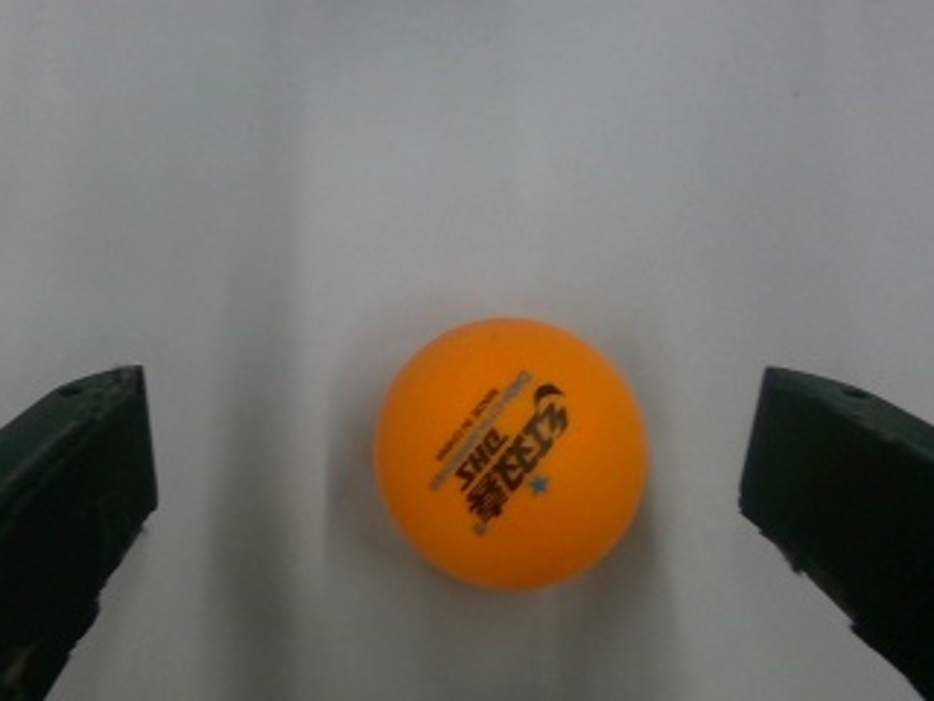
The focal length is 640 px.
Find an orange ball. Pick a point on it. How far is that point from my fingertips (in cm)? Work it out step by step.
Where the fingertips would meet: at (445, 392), depth ≈ 11.4 cm
Orange ball: at (509, 436), depth ≈ 8.0 cm
Forward = object depth − fingertip depth = 8.0 − 11.4 = -3.4 cm
Right of the fingertips ≈ 0.5 cm
Down from the fingertips ≈ 0.3 cm
Total distance = √(forward² + right² + down²) = √((-3.4)² + 0.5² + 0.3²) = 3.4 cm
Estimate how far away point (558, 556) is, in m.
0.084
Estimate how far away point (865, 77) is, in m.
0.130
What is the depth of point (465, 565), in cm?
8.5
